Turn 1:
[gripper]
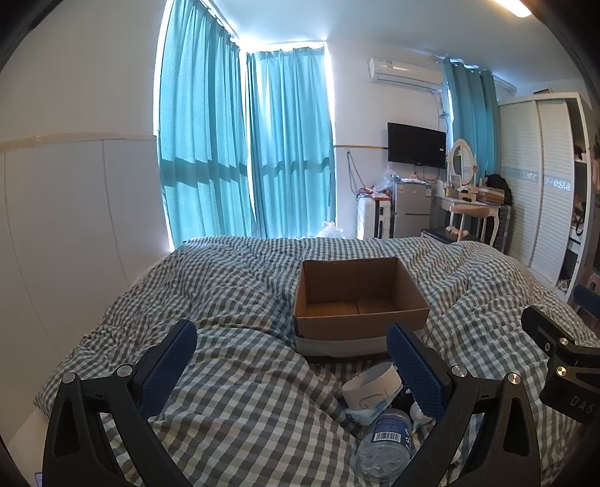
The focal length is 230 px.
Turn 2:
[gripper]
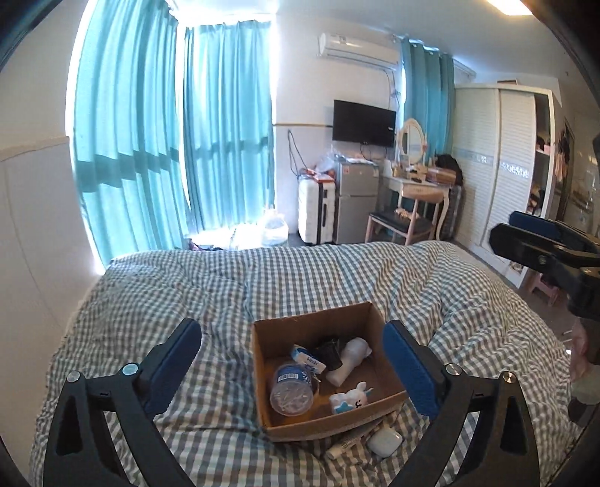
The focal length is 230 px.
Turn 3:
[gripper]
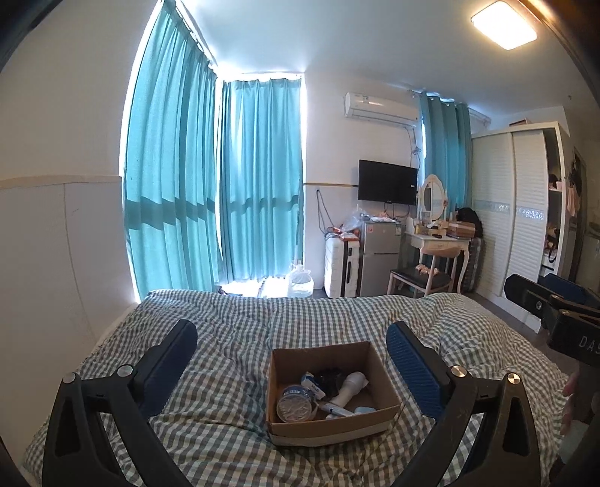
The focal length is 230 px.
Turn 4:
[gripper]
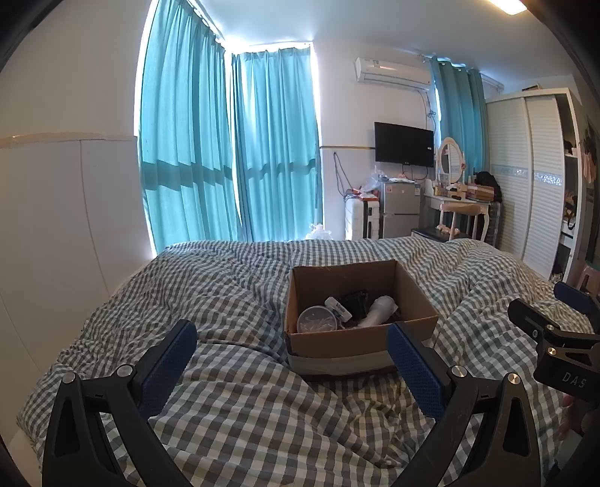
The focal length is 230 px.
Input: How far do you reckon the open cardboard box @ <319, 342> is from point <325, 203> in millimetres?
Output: 2267 mm
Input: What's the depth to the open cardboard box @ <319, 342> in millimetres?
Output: 276 mm
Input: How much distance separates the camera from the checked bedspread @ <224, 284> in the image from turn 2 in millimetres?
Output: 600 mm
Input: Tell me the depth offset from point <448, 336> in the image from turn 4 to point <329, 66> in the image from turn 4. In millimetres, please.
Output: 1518 mm
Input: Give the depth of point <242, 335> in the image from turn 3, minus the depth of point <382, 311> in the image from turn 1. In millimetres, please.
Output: 174 mm
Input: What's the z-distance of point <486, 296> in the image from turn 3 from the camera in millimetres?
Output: 2044 mm
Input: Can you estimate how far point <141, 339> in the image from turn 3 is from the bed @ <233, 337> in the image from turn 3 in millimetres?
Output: 269 mm
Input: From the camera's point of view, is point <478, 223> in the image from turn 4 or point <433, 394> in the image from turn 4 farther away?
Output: Point <478, 223> in the image from turn 4
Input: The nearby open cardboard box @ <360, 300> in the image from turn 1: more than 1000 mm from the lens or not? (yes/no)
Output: No
